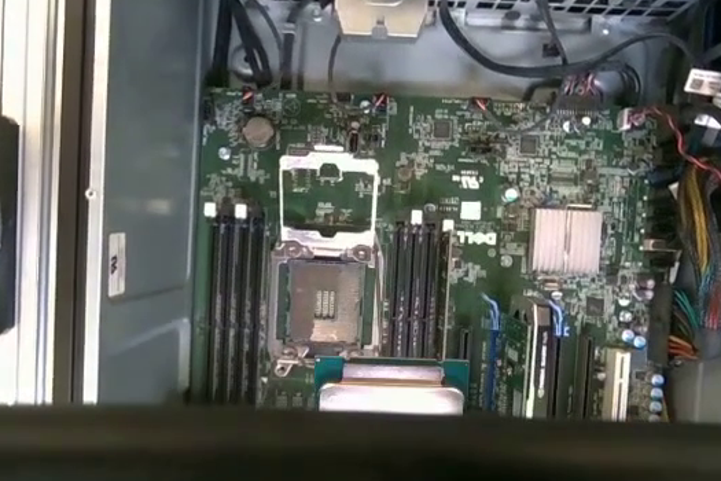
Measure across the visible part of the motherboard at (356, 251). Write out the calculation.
Actual size ≈ 30.7 cm
Edge pixels: (196, 245), (647, 262)
Size in pixels = √((647 − 196)² + (262 − 245)²) = 451 px
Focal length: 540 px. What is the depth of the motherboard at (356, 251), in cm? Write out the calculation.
Distance = focal length × actual size / size in pixels = 540 × 30.7 / 451 = 36.8 cm
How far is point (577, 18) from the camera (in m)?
0.375
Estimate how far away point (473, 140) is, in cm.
36.7
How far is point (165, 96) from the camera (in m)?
0.305
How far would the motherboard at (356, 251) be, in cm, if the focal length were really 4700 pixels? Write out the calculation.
Distance = focal length × actual size / size in pixels = 4700 × 30.7 / 451 = 319.9 cm
